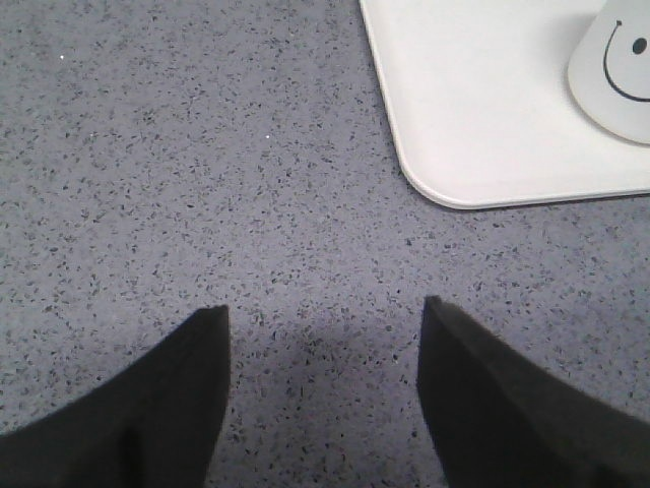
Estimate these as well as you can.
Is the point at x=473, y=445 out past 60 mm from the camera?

yes

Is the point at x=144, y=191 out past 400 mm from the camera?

no

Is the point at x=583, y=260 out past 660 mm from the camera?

no

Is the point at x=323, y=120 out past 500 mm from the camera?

no

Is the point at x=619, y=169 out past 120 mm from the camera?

yes

